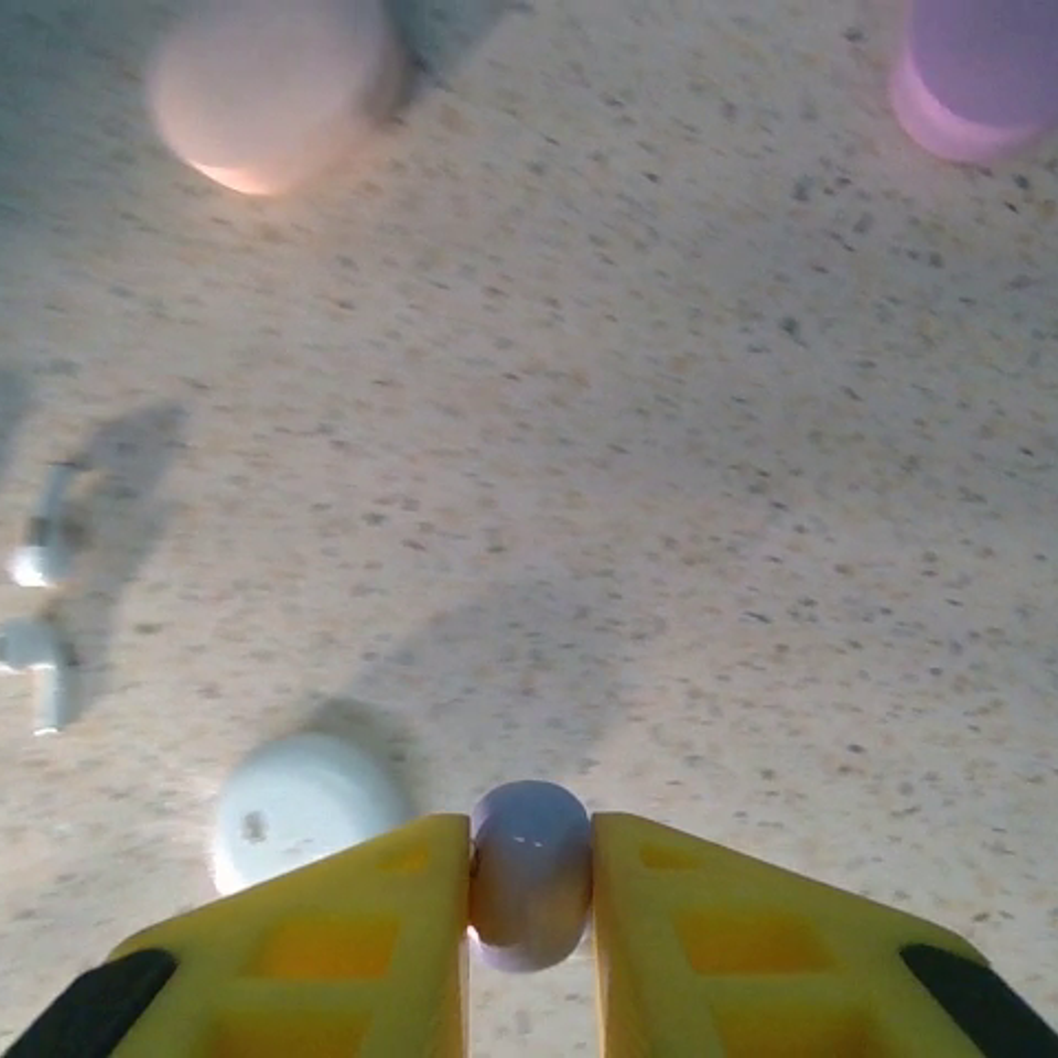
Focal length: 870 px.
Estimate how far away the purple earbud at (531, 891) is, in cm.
9.2
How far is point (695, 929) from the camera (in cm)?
7.0
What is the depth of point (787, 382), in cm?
20.2
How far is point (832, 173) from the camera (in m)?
0.199
